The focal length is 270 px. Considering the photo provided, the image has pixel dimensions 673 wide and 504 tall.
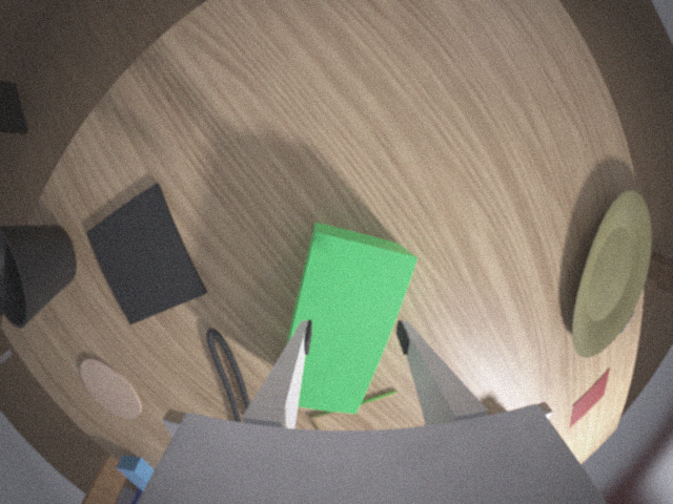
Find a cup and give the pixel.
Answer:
[41,265]

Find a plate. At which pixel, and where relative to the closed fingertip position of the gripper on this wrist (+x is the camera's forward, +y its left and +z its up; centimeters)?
(613,275), offset (8.8, -35.5, 0.8)

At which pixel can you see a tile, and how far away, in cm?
(145, 257), 17.5 cm

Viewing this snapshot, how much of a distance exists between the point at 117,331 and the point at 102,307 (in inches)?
1.06

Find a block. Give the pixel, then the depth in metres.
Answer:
(347,313), 0.161 metres

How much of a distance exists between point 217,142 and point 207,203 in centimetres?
4.3

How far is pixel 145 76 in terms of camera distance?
0.145m

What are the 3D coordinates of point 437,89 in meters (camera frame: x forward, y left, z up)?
(0.168, -0.075, 0.120)

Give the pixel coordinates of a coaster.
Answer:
[110, 389]

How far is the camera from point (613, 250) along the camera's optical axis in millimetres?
218

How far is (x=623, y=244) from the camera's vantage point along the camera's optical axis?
0.218m

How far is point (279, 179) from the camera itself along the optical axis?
176 mm

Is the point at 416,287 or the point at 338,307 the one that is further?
the point at 416,287

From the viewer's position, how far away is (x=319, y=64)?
0.518ft

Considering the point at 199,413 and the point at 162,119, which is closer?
the point at 162,119

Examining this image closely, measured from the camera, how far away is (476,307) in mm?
215

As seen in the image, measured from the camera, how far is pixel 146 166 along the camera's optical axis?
164 millimetres

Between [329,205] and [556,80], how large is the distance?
0.259 metres

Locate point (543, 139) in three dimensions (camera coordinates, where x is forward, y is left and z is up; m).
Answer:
(0.182, -0.185, 0.101)

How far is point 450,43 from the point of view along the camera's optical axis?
158 millimetres

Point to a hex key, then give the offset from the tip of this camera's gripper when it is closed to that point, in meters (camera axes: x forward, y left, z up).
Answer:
(364, 403), offset (0.087, -0.016, -0.101)

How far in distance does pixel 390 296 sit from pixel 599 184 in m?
0.283
